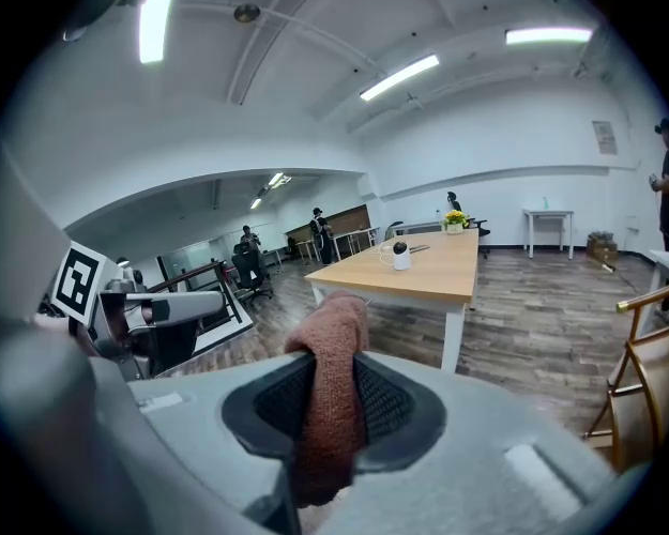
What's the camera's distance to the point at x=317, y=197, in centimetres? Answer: 537.8 cm
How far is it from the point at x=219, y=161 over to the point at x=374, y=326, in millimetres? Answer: 2749 mm
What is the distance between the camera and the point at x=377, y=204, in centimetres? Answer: 384.4 cm
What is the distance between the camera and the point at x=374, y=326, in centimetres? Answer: 147.0 cm
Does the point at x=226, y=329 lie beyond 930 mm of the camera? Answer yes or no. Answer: yes
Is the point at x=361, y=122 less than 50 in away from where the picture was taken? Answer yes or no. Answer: no
